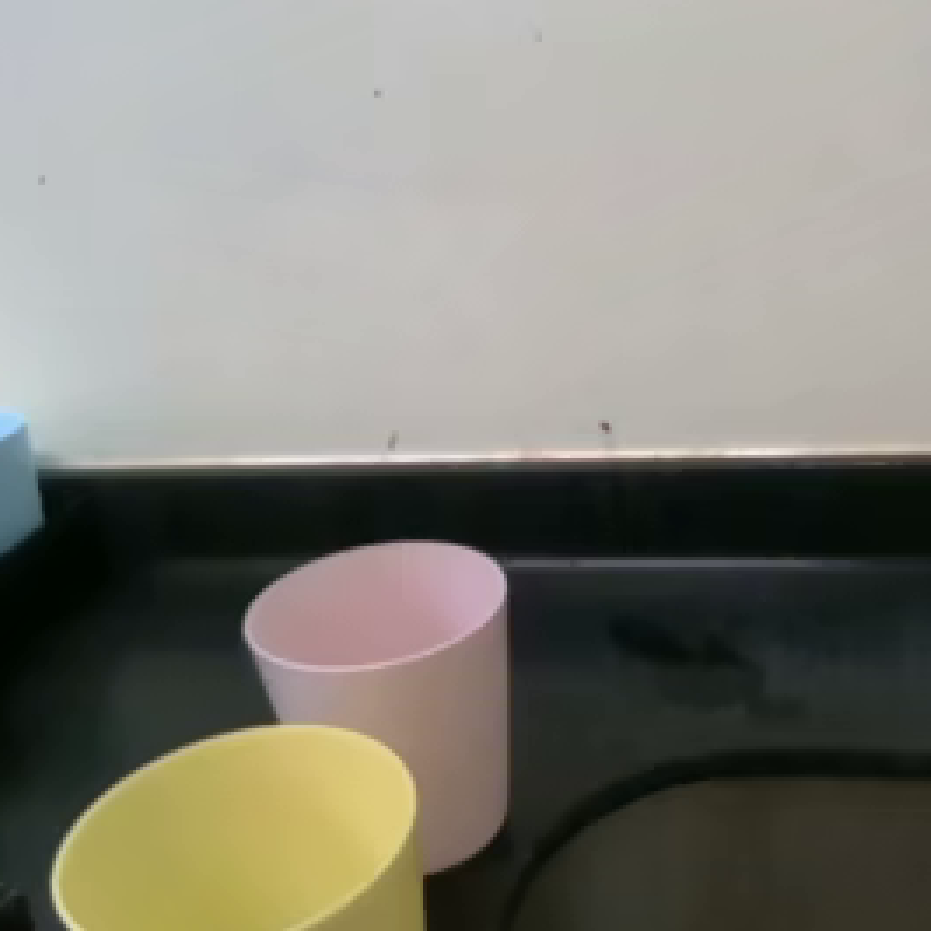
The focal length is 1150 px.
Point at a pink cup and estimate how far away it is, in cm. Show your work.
Pixel: (386, 687)
Edge pixels: (274, 707), (509, 707)
Apparent span = 509 - 274 = 235 px
True span: about 6.6 cm
Depth = focal length * true span / apparent span = 1150 * 6.6 / 235 = 32.3 cm
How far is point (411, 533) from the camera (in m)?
0.515
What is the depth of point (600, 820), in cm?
35.9
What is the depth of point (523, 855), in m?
0.347
